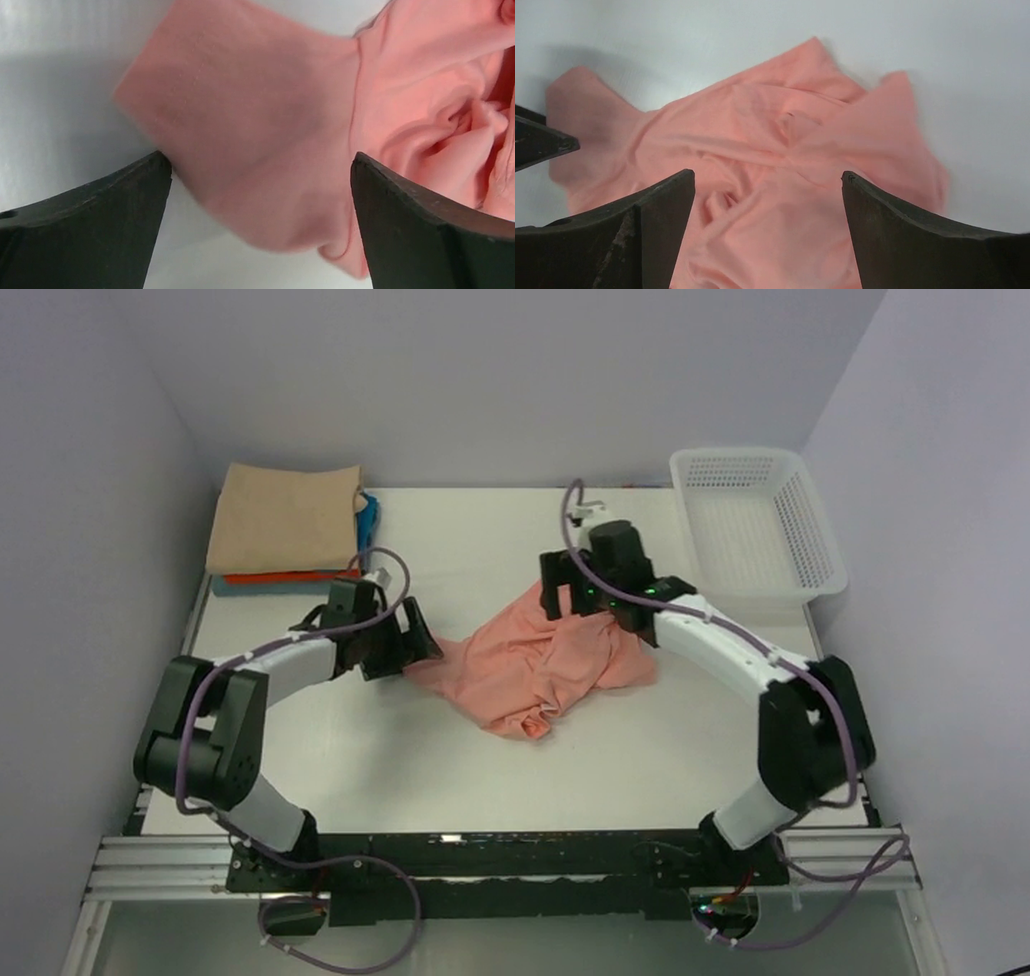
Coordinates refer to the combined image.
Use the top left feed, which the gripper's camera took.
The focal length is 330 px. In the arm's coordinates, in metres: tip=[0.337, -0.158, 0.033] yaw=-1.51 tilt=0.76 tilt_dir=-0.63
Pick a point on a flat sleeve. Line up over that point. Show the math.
Flat sleeve: at (255, 123)
Spot straight below the gripper: (249, 149)
Offset right in the picture ≈ 0.005 m
Offset up in the picture ≈ 0.011 m
Picture right, in the arm's axes = (cos(yaw), sin(yaw)) = (cos(-1.51), sin(-1.51)) = (0.061, -0.998)
Picture up, in the arm's axes = (-sin(yaw), cos(yaw)) = (0.998, 0.061)
Move = offset right · picture right + offset up · picture up = 0.005 · (0.061, -0.998) + 0.011 · (0.998, 0.061) = (0.011, -0.004) m
Goal = tip + move = (0.337, -0.158) + (0.011, -0.004) = (0.348, -0.162) m
Length of the move = √(0.011² + (-0.004)²) = 0.012 m
Lined up already (within 0.02 m)? 0.012 < 0.02, so yes
